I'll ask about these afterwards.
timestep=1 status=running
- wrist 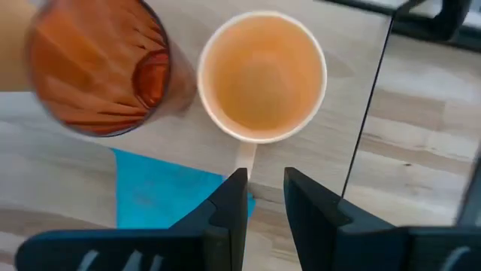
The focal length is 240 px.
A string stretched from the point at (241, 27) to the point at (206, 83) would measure 5 cm.
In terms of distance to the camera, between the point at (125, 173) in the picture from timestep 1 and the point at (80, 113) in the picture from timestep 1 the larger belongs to the point at (125, 173) in the picture from timestep 1.
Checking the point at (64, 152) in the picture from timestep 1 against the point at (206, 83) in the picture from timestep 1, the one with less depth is the point at (206, 83) in the picture from timestep 1.
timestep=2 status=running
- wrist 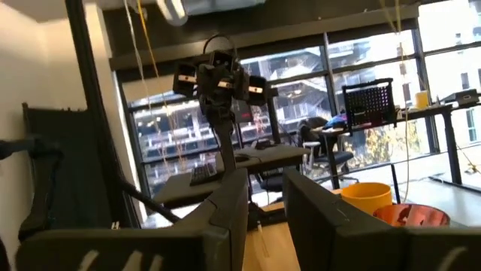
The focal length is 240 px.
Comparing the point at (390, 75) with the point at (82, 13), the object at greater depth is the point at (390, 75).
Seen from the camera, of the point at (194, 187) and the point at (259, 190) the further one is the point at (259, 190).
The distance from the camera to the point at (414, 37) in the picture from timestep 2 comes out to 425 cm.
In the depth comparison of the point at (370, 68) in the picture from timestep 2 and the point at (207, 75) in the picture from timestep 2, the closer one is the point at (207, 75) in the picture from timestep 2.
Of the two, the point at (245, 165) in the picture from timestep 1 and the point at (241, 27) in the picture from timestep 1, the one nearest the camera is the point at (241, 27) in the picture from timestep 1.
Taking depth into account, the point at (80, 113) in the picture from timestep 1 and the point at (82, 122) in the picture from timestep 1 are 1 cm apart.
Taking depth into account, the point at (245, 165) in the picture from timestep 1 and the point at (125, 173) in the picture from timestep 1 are 15 cm apart.
